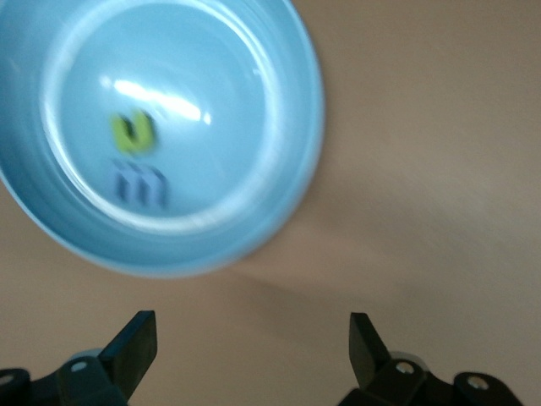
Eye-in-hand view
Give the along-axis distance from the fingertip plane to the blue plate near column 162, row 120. 0.053 metres
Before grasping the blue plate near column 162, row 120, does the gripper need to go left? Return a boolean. true
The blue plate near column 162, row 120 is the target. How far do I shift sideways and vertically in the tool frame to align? left by 0.060 metres, then up by 0.113 metres
